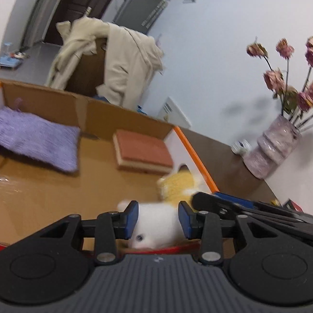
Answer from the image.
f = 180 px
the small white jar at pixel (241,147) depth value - 0.64 m.
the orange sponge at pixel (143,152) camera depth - 0.29 m.
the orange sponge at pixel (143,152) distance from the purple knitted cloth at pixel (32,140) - 0.17 m.
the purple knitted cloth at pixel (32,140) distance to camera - 0.19 m.
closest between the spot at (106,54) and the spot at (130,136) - The spot at (130,136).
